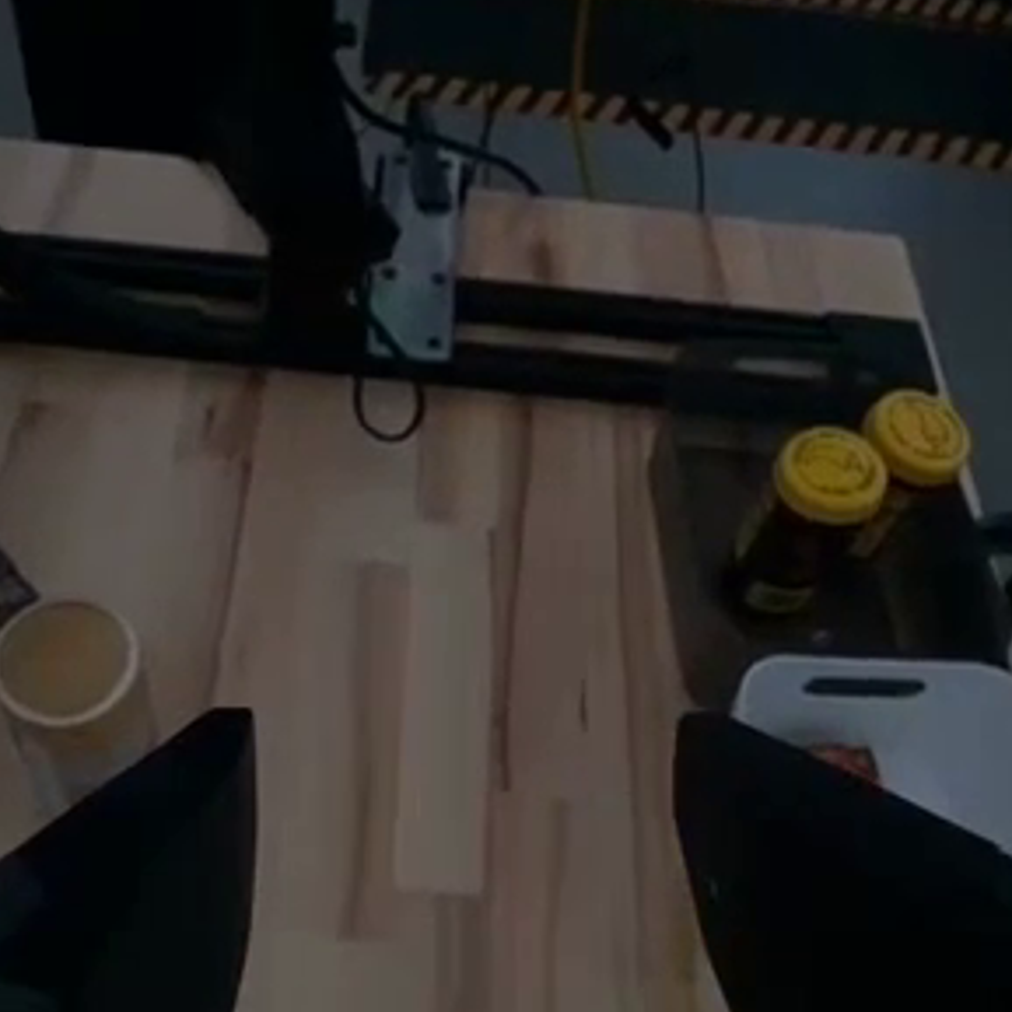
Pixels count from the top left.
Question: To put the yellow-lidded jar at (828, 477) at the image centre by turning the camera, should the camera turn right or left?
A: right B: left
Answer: A: right

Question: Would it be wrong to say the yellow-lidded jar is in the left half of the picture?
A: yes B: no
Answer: A: yes

